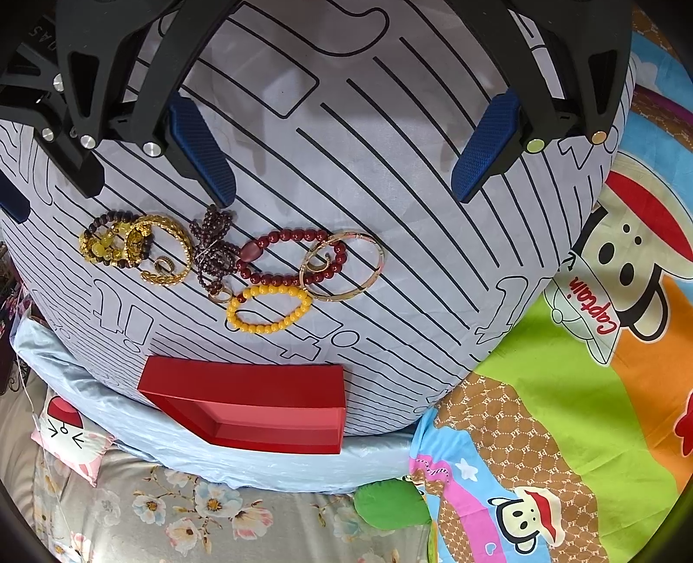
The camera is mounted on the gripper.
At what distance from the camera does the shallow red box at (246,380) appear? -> The camera's distance to the shallow red box at (246,380) comes out to 24.7 cm.
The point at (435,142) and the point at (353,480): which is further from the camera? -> Of the point at (435,142) and the point at (353,480), the one farther from the camera is the point at (353,480).
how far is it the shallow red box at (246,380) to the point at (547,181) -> In the real scene, the shallow red box at (246,380) and the point at (547,181) are separated by 31.9 cm, point to point.
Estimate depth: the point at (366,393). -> Looking through the camera, the point at (366,393) is about 32.6 cm away.
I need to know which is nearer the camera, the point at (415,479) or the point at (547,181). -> Looking at the point at (415,479) and the point at (547,181), the camera sits closer to the point at (547,181).
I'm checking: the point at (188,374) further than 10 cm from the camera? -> yes
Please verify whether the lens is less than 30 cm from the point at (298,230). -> yes
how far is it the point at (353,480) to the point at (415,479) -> The distance separating the point at (353,480) and the point at (415,479) is roughly 28.9 cm.
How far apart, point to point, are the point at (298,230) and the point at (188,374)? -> Taking depth into account, the point at (298,230) and the point at (188,374) are 21.2 cm apart.
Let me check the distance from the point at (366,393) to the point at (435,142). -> The distance separating the point at (366,393) and the point at (435,142) is roughly 30.0 cm.
